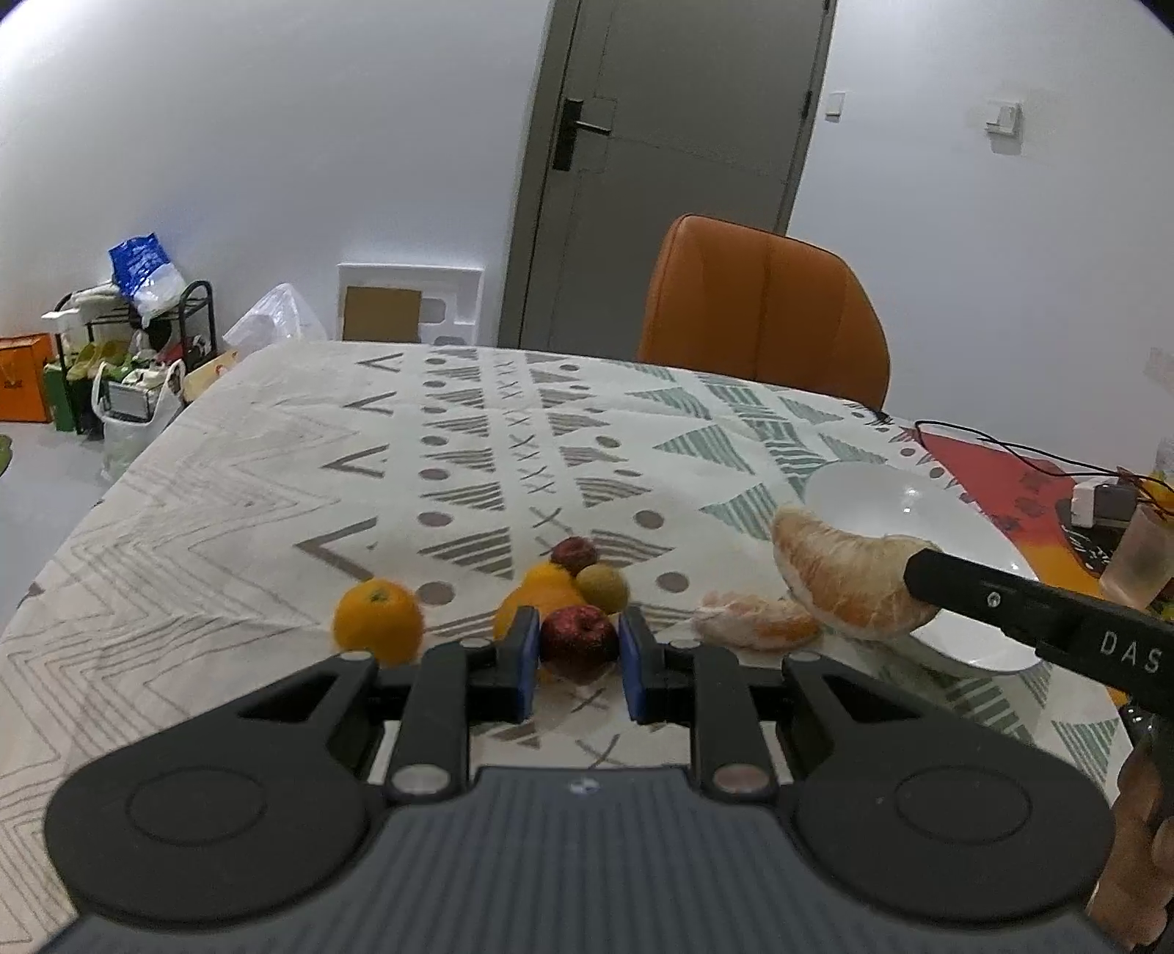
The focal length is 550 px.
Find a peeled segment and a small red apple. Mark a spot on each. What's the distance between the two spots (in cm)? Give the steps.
Peeled segment: pixel (845, 577), depth ≈ 17.6 cm
Small red apple: pixel (577, 637), depth ≈ 13.4 cm
Difference in the image plane ≈ 9.5 cm
Depth difference = 17.6 - 13.4 = 4.2 cm
Distance = √(difference in the image plane² + depth difference²) = √(9.5² + 4.2²) = 10.4 cm
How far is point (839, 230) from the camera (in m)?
1.380
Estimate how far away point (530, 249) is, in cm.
159.2
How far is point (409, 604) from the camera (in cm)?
21.7
